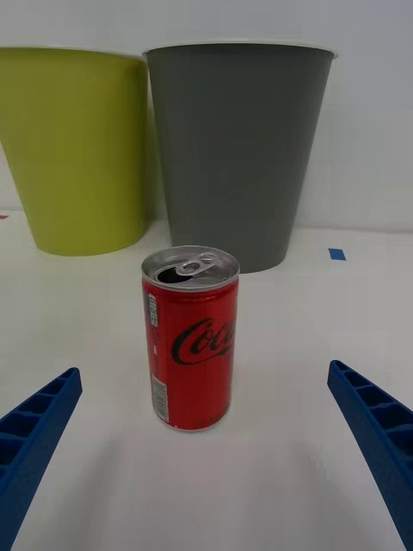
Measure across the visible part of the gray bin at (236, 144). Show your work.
Actual size ≈ 21.1 cm
Opposite edges: (240, 43), (240, 261)
Size in the image = 261 - 43 = 218 px
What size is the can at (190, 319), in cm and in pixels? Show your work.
Actual size ≈ 10.9 cm
Opposite edges: (190, 245), (190, 430)
Size in the image = 430 - 245 = 185 px
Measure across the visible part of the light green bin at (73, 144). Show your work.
Actual size ≈ 22.8 cm
Opposite edges: (73, 50), (73, 254)
Size in the image = 254 - 50 = 204 px
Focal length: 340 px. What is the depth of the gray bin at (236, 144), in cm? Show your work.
Depth = focal length · actual size / size in the image = 340 · 21.1 / 218 = 32.9 cm
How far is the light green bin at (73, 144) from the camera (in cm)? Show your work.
Depth = focal length · actual size / size in the image = 340 · 22.8 / 204 = 38.0 cm
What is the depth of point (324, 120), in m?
0.485
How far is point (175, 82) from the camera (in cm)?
31.5
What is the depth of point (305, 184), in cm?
53.4
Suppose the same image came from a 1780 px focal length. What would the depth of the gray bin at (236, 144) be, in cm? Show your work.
Depth = focal length · actual size / size in the image = 1780 · 21.1 / 218 = 172.3 cm
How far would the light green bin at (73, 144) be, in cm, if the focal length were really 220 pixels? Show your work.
Depth = focal length · actual size / size in the image = 220 · 22.8 / 204 = 24.6 cm
